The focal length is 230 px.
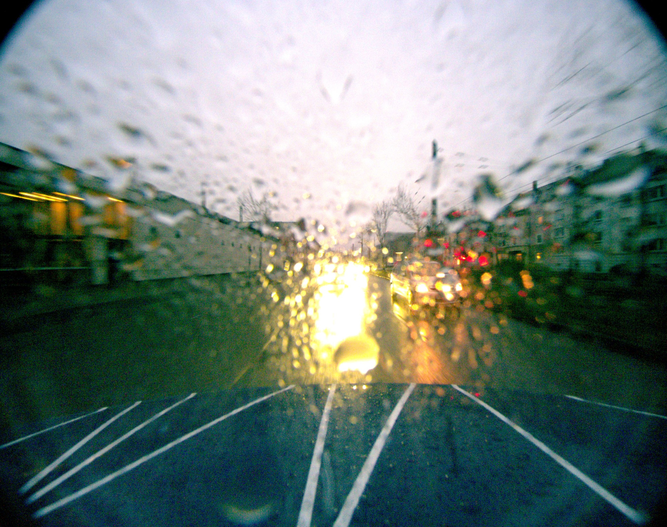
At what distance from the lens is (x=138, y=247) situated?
47.3 ft

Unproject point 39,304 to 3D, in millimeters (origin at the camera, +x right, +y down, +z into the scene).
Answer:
(-9957, 1298, 7900)

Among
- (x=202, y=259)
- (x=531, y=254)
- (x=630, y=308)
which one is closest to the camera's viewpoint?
(x=630, y=308)

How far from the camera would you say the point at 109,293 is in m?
10.7

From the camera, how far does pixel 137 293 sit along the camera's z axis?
10.9 metres

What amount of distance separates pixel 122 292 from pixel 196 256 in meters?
9.78

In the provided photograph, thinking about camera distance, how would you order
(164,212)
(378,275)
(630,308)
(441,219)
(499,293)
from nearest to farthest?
(630,308), (499,293), (164,212), (378,275), (441,219)

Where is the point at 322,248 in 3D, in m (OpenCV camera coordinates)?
(-3.80, -5.38, 73.15)

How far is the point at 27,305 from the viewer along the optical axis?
25.1 feet

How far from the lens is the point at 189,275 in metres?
19.4

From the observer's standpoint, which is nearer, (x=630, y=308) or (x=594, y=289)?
(x=630, y=308)

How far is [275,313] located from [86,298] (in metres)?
8.10

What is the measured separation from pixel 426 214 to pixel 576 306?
38.1 feet

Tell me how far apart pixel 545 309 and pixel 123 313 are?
41.5 feet

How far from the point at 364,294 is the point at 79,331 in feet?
33.1

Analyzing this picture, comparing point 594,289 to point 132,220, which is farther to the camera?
point 132,220

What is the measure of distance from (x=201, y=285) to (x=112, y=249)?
5023mm

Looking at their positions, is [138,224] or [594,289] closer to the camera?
[594,289]

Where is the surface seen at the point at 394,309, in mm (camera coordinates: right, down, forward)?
(2096, 1528, 8287)

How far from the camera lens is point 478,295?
10.2m

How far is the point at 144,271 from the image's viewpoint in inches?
587

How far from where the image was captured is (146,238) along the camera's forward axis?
15.0 m

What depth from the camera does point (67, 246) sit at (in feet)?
46.6
